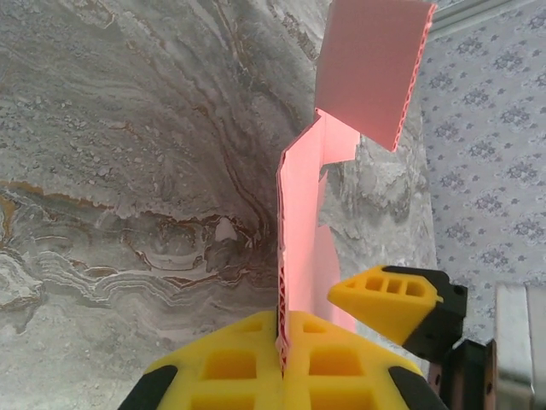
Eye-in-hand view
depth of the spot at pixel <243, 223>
27.0 cm.
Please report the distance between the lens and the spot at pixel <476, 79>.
The camera is 70.7 cm from the spot at pixel <476, 79>.
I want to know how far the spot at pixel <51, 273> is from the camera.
Its depth is about 16.4 cm.
